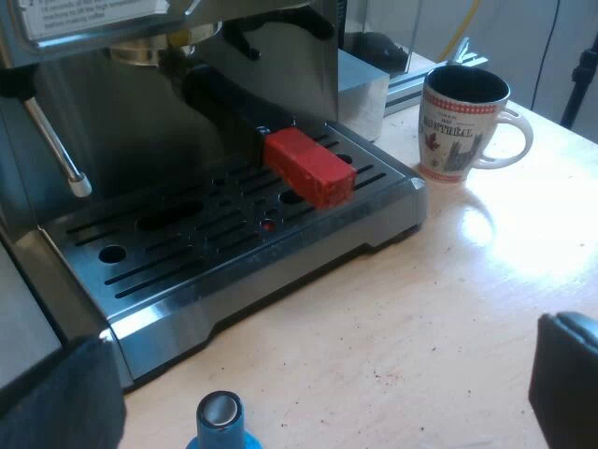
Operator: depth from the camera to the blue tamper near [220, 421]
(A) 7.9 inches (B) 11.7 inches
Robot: (B)
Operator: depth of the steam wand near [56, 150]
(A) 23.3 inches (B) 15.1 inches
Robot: (B)
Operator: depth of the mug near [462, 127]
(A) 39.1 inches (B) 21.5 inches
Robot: (B)
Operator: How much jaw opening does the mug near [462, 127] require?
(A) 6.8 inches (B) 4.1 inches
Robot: (B)
